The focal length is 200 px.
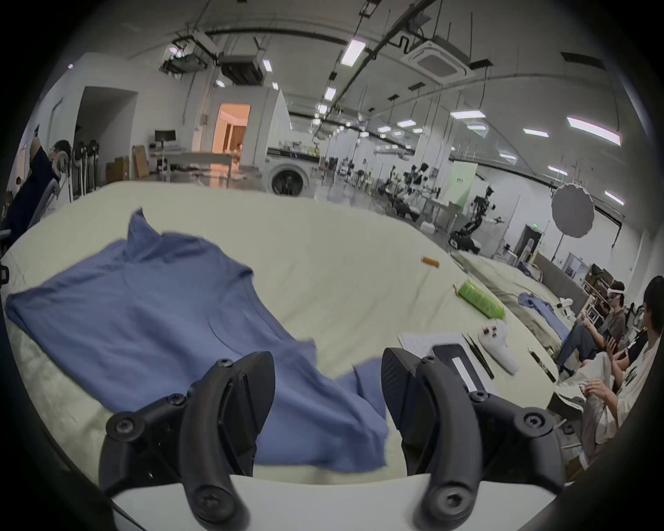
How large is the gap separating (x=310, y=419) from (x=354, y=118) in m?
9.189

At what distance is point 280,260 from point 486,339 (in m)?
0.485

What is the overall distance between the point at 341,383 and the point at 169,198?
877 mm

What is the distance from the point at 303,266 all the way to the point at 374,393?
28.9 centimetres

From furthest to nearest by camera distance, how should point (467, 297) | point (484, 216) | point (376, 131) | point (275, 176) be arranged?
point (376, 131) → point (484, 216) → point (275, 176) → point (467, 297)

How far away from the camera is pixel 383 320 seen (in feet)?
1.105

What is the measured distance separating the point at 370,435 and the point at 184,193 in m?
1.007

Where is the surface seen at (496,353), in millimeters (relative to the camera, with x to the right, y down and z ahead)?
(341, 183, 288)

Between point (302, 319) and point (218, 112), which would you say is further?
point (218, 112)

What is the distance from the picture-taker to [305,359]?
0.224 meters

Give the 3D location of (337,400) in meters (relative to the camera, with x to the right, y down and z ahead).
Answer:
(0.005, 0.149, 0.185)

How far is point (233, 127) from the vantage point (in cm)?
550.9

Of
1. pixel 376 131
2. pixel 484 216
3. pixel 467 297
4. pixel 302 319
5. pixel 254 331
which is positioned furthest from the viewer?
pixel 376 131

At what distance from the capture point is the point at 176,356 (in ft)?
0.570

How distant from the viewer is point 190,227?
438mm

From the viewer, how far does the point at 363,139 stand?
697.2 centimetres

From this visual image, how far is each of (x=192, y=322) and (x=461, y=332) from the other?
1.626 feet

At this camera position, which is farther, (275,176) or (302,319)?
(275,176)

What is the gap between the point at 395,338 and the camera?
0.304 m

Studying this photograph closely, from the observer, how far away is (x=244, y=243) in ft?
1.440

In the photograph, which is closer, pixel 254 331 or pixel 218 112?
pixel 254 331

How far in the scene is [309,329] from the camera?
0.930ft

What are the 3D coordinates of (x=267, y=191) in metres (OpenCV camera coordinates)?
(-0.699, -0.815, 1.965)
